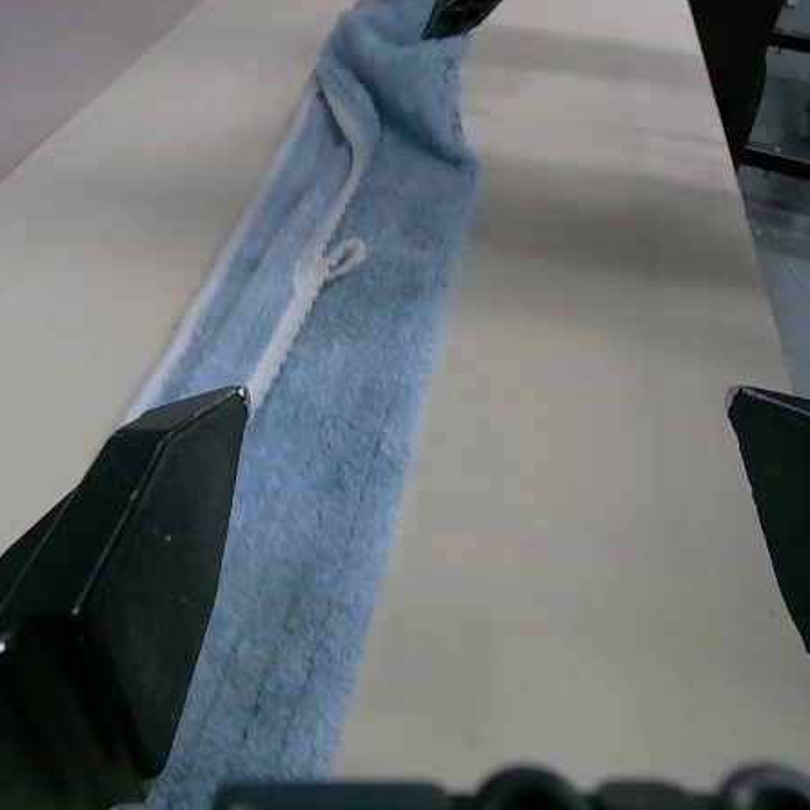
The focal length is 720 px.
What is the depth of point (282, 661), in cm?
19.2
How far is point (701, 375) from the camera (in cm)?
28.2
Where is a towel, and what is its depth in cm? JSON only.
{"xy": [316, 309], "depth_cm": 29.0}
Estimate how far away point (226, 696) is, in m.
0.185
